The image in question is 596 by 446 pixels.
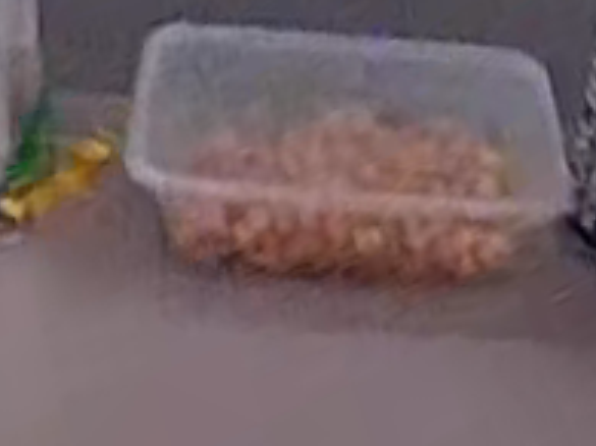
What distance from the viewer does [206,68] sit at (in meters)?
0.728

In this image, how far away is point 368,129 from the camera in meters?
0.728

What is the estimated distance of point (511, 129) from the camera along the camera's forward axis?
27.97 inches

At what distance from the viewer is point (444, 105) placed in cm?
72.0

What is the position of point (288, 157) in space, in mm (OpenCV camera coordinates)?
(-4, -28, 741)

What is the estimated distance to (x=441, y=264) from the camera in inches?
27.59

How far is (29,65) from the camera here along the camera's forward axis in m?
0.701

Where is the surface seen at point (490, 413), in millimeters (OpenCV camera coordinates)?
(78, 77, 724)

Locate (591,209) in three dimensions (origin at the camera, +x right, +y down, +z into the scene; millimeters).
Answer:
(116, -5, 700)

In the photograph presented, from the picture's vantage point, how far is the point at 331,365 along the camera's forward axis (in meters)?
0.728

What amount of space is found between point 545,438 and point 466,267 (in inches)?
3.23

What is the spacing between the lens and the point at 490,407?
0.724 meters

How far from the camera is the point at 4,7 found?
0.679 m

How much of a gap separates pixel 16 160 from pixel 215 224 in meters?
0.087

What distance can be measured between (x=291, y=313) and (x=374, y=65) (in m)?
0.107

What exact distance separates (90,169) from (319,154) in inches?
3.75
